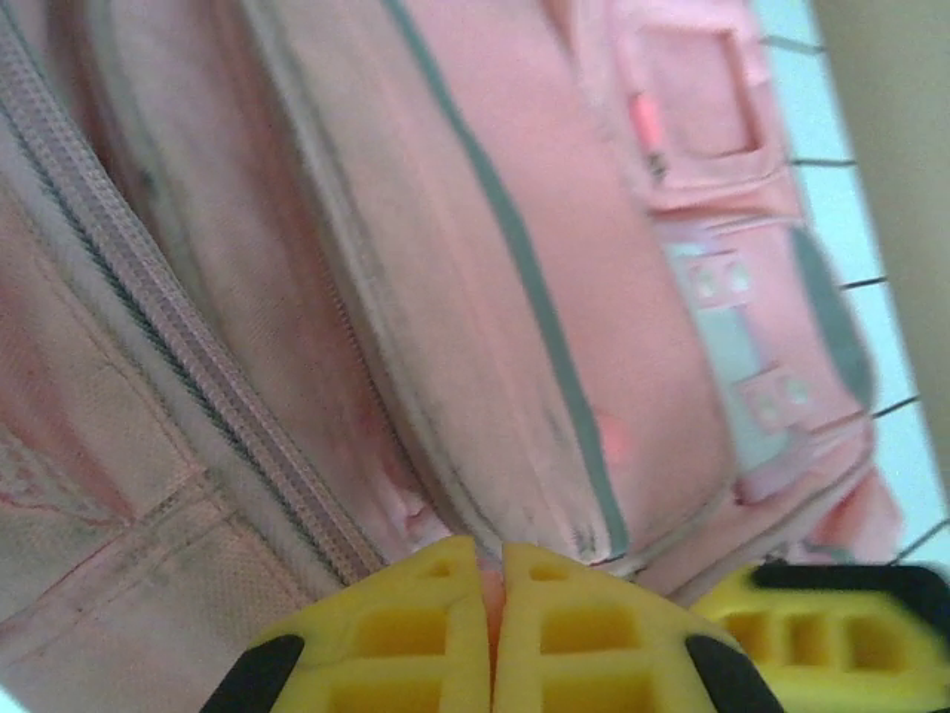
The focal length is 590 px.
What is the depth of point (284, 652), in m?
0.061
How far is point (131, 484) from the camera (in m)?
0.113
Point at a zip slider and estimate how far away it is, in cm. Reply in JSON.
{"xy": [644, 118], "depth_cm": 27.9}
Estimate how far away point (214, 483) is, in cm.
11.1
